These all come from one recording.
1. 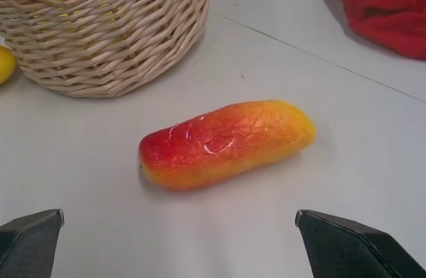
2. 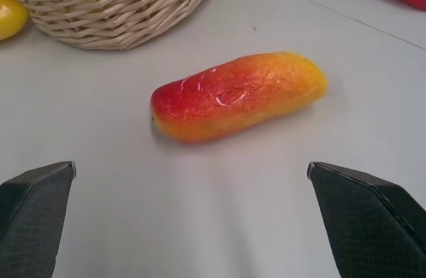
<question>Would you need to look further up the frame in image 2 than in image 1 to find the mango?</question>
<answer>Yes</answer>
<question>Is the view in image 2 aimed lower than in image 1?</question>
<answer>Yes</answer>
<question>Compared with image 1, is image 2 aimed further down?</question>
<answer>Yes</answer>
